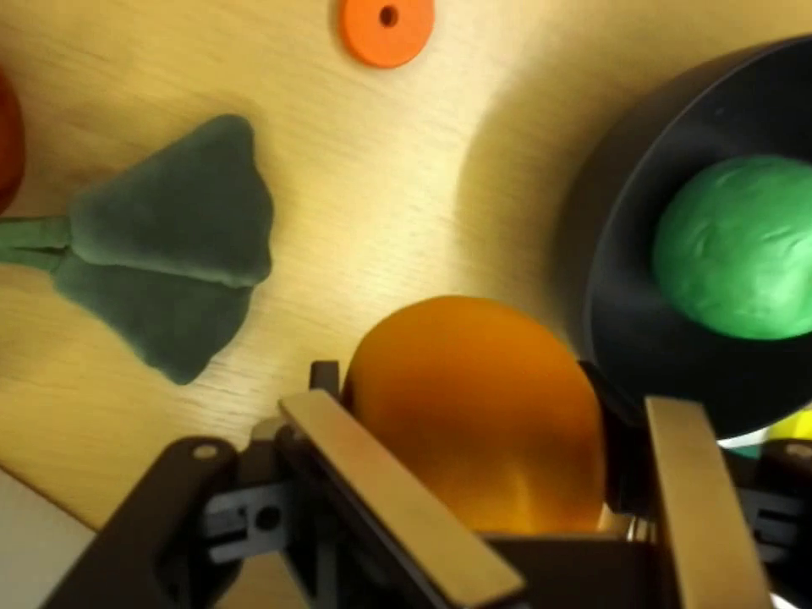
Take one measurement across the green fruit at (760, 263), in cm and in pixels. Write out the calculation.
Real size ≈ 7.5 cm
Edge pixels: (742, 338), (787, 158)
Size in the image = √((787 − 742)² + (338 − 158)²) = 186 px
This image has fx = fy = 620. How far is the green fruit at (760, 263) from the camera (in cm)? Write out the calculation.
Distance from the camera = focal length × real size ÷ size in the image = 620 × 7.5 ÷ 186 = 25.0 cm
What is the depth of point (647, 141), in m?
0.23
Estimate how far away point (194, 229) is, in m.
0.22
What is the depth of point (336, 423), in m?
0.11
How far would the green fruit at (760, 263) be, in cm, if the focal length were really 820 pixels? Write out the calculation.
Distance from the camera = focal length × real size ÷ size in the image = 820 × 7.5 ÷ 186 = 33.1 cm
